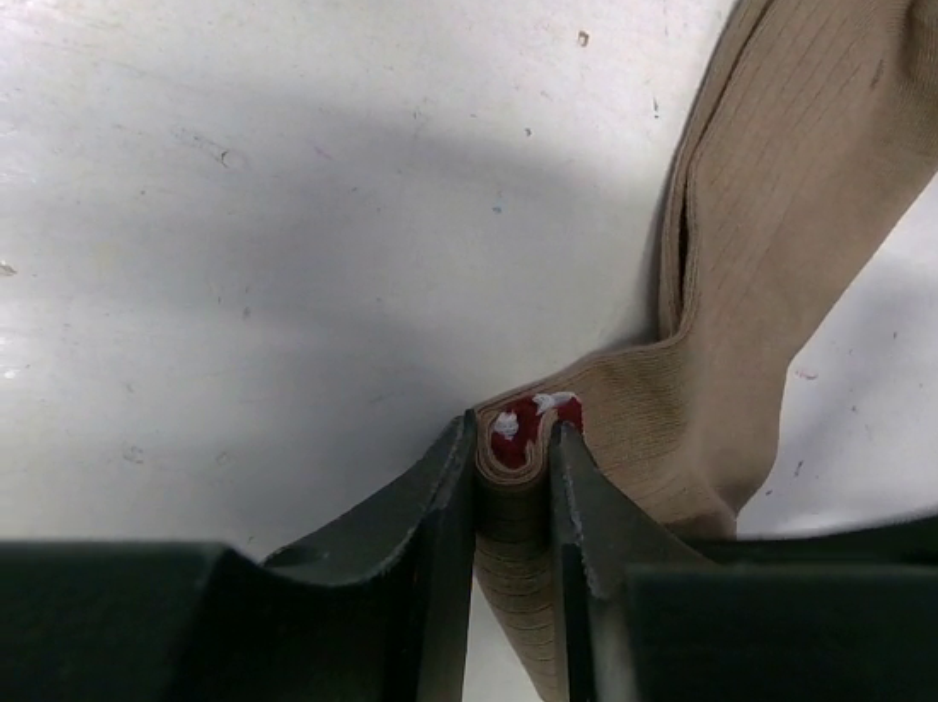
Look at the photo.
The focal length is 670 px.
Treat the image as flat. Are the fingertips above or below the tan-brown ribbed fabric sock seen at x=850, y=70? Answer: Below
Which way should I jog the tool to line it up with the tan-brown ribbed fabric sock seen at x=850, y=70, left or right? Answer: Right
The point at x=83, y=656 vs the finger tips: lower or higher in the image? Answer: Lower
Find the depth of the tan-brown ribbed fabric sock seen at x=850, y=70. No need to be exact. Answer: 18 centimeters
